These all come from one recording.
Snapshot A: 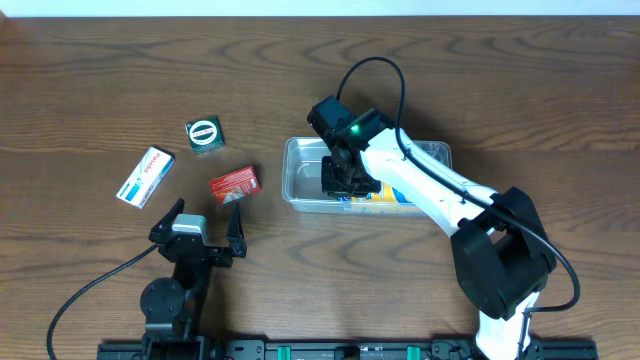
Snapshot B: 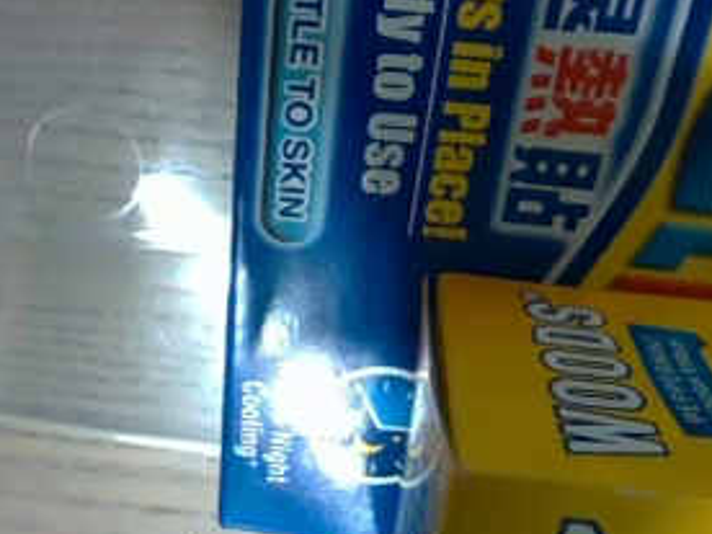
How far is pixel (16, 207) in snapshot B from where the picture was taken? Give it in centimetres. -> 14.2
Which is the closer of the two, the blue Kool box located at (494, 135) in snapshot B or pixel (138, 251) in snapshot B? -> blue Kool box located at (494, 135) in snapshot B
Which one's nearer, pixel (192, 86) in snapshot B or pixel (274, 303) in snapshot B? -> pixel (274, 303) in snapshot B
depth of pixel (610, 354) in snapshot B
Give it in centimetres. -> 9.6
